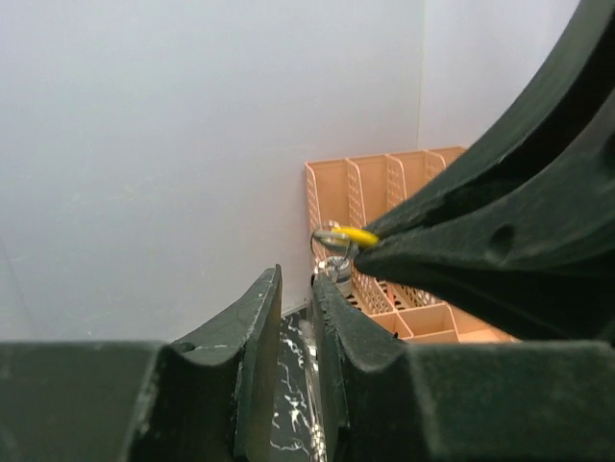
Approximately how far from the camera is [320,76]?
685 millimetres

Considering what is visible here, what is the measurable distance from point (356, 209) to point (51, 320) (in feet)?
1.726

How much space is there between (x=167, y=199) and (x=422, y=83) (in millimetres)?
579

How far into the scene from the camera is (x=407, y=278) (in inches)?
5.40

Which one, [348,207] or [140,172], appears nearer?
[140,172]

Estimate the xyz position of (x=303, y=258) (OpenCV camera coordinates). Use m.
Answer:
(0.006, 0.051, 0.778)

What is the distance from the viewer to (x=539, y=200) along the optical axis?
7.2 cm

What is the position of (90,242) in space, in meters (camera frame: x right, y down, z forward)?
(-0.308, 0.012, 0.549)

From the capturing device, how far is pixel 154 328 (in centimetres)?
62.9

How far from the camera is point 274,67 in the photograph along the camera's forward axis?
2.089 feet

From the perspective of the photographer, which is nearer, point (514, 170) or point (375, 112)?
point (514, 170)

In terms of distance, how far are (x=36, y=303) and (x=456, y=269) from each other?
59.5 cm

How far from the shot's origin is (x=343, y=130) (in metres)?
0.745

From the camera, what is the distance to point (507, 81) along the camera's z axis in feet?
2.109

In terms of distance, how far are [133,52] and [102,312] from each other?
0.386 metres

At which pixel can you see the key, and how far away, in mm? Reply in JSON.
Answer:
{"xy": [358, 235], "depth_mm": 141}

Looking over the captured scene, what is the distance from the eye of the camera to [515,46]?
618 millimetres

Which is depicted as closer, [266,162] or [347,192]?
[266,162]
